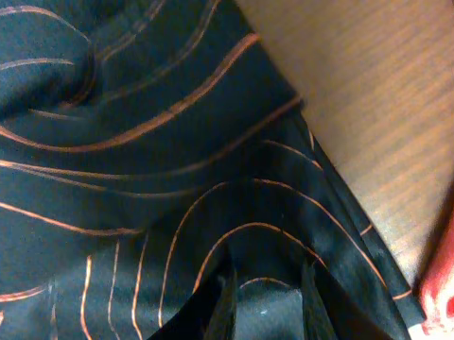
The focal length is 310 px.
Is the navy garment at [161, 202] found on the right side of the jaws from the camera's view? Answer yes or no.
no
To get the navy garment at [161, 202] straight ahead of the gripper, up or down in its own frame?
up
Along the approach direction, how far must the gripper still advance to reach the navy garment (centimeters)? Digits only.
0.6
